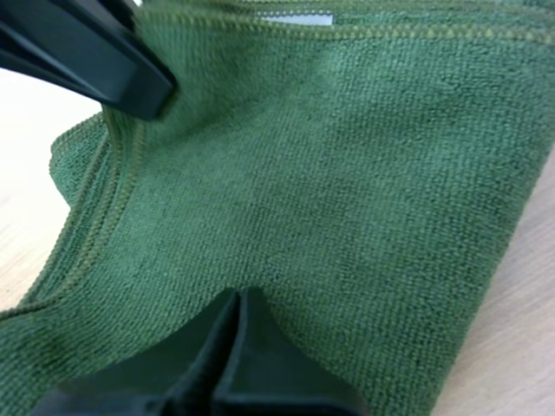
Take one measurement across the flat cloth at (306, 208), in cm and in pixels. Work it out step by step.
Physical span: about 17.0 cm
Edge pixels: (71, 208), (523, 208)
Span in pixels = 523 - 71 = 452 px
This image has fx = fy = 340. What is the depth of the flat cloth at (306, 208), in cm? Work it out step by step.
Depth = focal length * physical span / span in pixels = 340 * 17.0 / 452 = 12.8 cm
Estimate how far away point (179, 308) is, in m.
0.12
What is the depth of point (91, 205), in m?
0.14
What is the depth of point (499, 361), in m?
0.12
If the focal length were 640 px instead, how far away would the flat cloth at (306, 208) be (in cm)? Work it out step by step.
Depth = focal length * physical span / span in pixels = 640 * 17.0 / 452 = 24.1 cm
